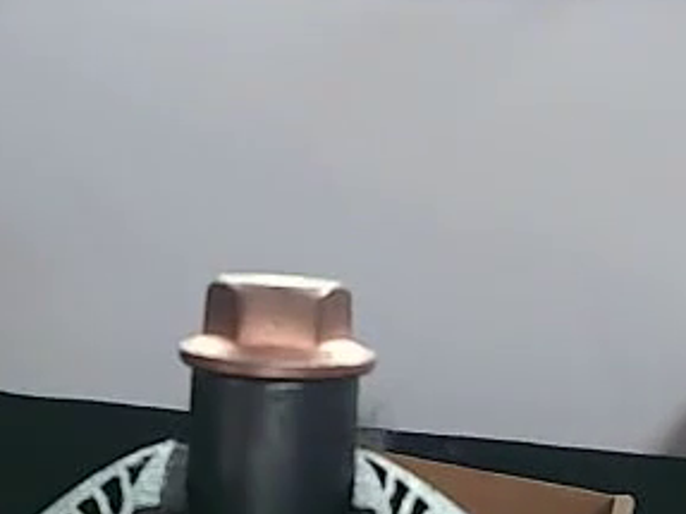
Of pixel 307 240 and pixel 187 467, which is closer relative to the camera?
pixel 187 467

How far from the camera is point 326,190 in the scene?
486 mm

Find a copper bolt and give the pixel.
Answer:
[276,321]

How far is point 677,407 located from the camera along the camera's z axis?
1.602ft

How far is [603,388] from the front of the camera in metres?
0.492

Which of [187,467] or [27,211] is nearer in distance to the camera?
[187,467]

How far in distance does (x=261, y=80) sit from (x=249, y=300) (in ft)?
1.197

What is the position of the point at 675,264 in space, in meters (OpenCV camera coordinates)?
(0.141, 0.003, 0.470)

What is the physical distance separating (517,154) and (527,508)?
15.5 cm

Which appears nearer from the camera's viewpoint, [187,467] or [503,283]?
[187,467]

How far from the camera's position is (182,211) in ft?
1.647

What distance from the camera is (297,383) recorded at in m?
0.119

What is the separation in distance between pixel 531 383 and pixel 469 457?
44mm

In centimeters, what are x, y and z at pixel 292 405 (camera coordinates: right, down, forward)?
(-0.6, 1.6, 11.9)

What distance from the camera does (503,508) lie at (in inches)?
15.44

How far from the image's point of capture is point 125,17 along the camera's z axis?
47.9 cm

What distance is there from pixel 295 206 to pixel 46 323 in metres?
0.144

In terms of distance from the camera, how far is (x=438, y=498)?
12.2cm
